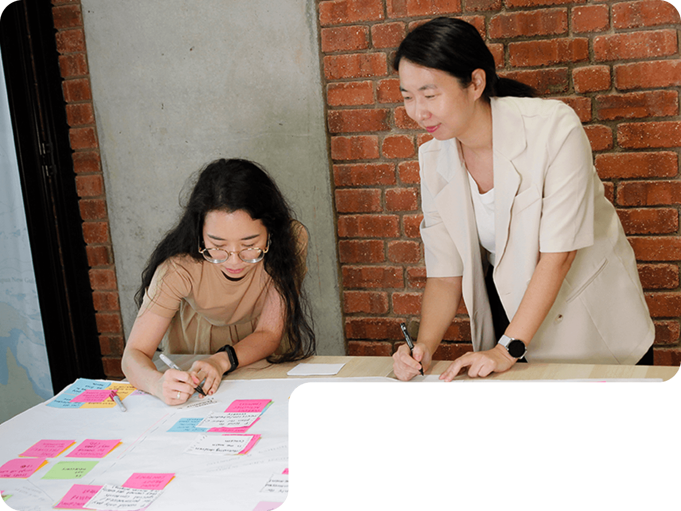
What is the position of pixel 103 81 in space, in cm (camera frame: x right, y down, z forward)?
(-90, -67, 232)

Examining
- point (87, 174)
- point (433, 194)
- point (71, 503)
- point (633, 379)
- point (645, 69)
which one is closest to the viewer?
point (71, 503)

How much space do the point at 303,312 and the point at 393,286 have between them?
1.12 ft

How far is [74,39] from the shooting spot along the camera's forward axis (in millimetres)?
2326

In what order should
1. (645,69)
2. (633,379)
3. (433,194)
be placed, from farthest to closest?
(645,69) > (433,194) > (633,379)

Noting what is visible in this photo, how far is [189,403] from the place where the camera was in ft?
4.28

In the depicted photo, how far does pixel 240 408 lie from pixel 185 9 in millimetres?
1557

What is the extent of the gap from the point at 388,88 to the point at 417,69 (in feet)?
2.59

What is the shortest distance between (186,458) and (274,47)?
5.00 ft

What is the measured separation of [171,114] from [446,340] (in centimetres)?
132

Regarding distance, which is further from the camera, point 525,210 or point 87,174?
point 87,174

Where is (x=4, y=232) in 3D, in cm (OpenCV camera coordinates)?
(-122, -8, 220)

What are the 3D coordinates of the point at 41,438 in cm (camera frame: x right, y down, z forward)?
(-59, 36, 120)

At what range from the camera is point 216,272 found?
161cm

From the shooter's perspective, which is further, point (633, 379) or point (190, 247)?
point (190, 247)

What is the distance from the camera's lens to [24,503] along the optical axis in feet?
3.18

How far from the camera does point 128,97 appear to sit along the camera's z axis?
91.0 inches

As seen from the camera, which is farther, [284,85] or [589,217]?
[284,85]

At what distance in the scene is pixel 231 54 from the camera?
218 centimetres

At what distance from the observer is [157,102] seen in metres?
2.29

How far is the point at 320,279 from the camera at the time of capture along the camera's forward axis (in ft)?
7.54

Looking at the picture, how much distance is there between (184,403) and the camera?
131 centimetres

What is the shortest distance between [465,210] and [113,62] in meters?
1.56
